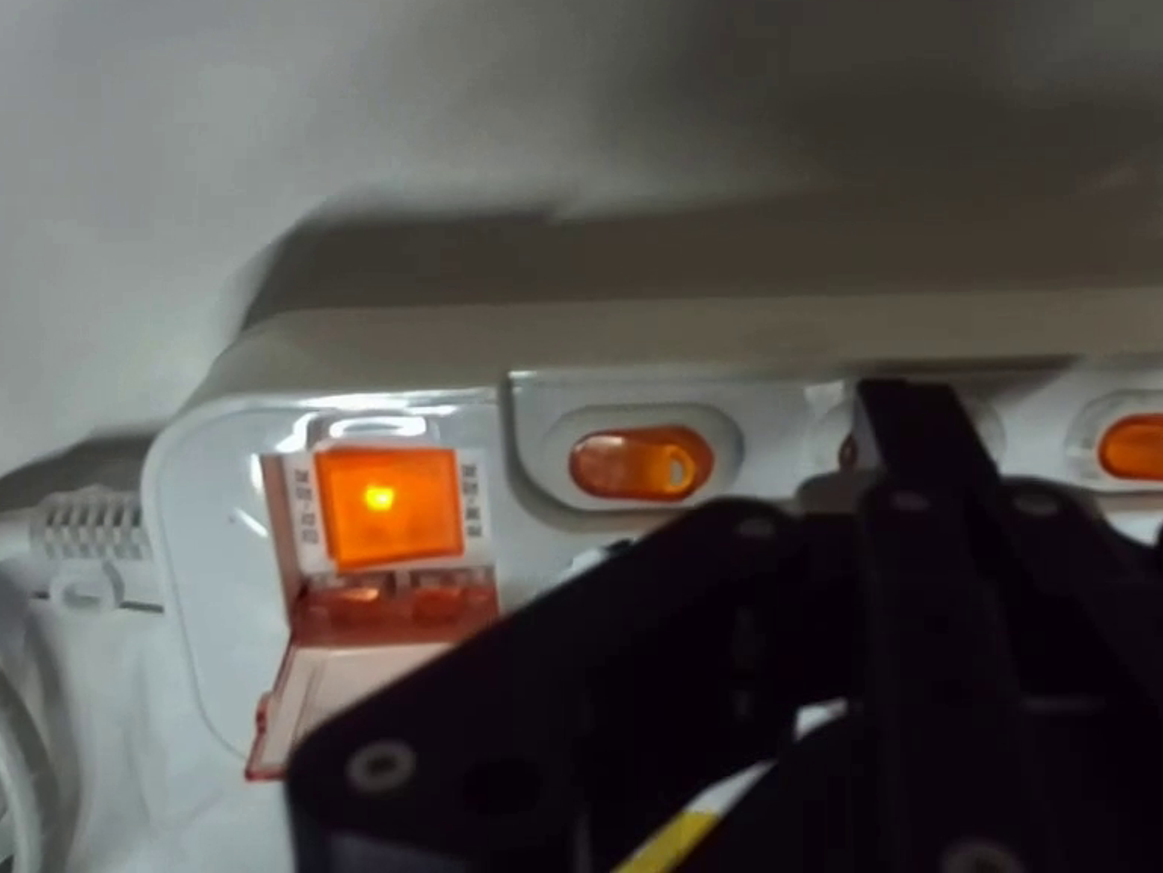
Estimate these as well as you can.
Point to a small orange switch, then give the depth in inches. Format: JSON
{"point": [643, 465], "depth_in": 6.6}
Locate a large lit switch and estimate the distance from the camera (inches). Format: JSON
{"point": [389, 507], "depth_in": 6.5}
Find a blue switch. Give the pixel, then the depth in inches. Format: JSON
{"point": null, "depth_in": null}
